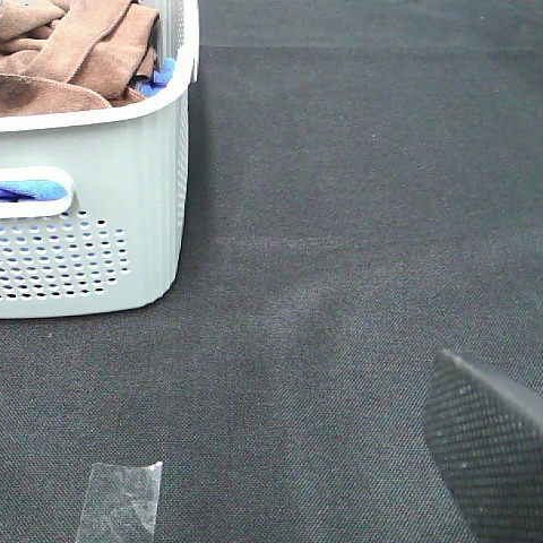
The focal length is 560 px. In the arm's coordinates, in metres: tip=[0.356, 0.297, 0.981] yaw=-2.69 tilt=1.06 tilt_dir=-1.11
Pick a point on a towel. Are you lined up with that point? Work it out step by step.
Towel: pixel (28, 57)
Going straight down, the gripper lands: below the image
Error right in the image ≈ -0.155 m
Error up in the image ≈ 0.389 m
Image right, in the arm's axes = (cos(yaw), sin(yaw)) = (cos(-2.69), sin(-2.69)) = (-0.900, -0.436)
Image up, in the arm's axes = (-sin(yaw), cos(yaw)) = (0.436, -0.900)
Move = error right × image right + error up × image up = -0.155 × (-0.900, -0.436) + 0.389 × (0.436, -0.900) = (0.309, -0.283) m
Goal = tip + move = (0.356, 0.297) + (0.309, -0.283) = (0.665, 0.014) m
Distance to move = √(0.309² + (-0.283)²) = 0.419 m
Lined up (within 0.02 m)? 0.419 ≥ 0.02, so no
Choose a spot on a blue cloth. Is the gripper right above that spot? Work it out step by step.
Blue cloth: pixel (17, 188)
Going straight down, the gripper lands: below the image
Error right in the image ≈ -0.114 m
Error up in the image ≈ 0.190 m
Image right, in the arm's axes = (cos(yaw), sin(yaw)) = (cos(-2.69), sin(-2.69)) = (-0.900, -0.436)
Image up, in the arm's axes = (-sin(yaw), cos(yaw)) = (0.436, -0.900)
Move = error right × image right + error up × image up = -0.114 × (-0.900, -0.436) + 0.190 × (0.436, -0.900) = (0.185, -0.121) m
Goal = tip + move = (0.356, 0.297) + (0.185, -0.121) = (0.541, 0.176) m
Distance to move = √(0.185² + (-0.121)²) = 0.221 m
Lined up (within 0.02 m)? 0.221 ≥ 0.02, so no
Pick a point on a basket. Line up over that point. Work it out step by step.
Basket: pixel (75, 227)
Going straight down, the gripper lands: below the image
Error right in the image ≈ -0.081 m
Error up in the image ≈ 0.178 m
Image right, in the arm's axes = (cos(yaw), sin(yaw)) = (cos(-2.69), sin(-2.69)) = (-0.900, -0.436)
Image up, in the arm's axes = (-sin(yaw), cos(yaw)) = (0.436, -0.900)
Move = error right × image right + error up × image up = -0.081 × (-0.900, -0.436) + 0.178 × (0.436, -0.900) = (0.151, -0.125) m
Goal = tip + move = (0.356, 0.297) + (0.151, -0.125) = (0.507, 0.172) m
Distance to move = √(0.151² + (-0.125)²) = 0.196 m
Lined up to begin with (within 0.02 m)? 0.196 ≥ 0.02, so no
